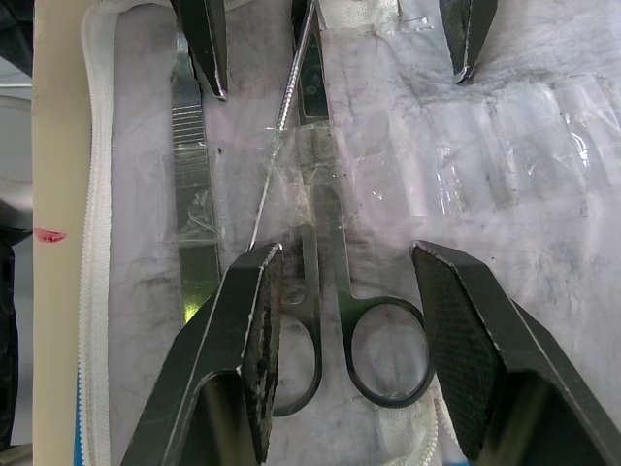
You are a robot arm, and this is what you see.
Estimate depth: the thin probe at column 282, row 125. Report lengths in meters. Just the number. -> 0.115
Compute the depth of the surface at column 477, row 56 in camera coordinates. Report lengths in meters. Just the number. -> 0.109
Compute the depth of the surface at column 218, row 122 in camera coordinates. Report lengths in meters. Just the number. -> 0.118
